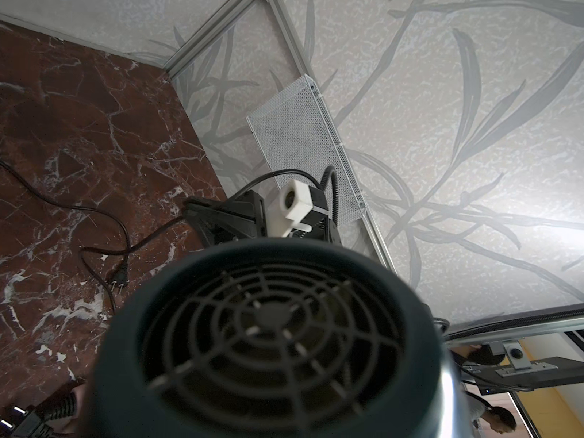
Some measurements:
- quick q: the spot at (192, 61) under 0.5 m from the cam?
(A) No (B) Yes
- (A)
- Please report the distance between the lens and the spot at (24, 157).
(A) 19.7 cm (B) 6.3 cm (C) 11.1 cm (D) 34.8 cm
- (D)
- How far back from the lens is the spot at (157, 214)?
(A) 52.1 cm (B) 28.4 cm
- (A)
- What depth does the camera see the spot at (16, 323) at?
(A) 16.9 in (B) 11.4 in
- (B)
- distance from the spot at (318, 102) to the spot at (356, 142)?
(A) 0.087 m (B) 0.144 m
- (B)
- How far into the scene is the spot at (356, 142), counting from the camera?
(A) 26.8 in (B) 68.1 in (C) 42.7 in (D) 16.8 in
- (A)
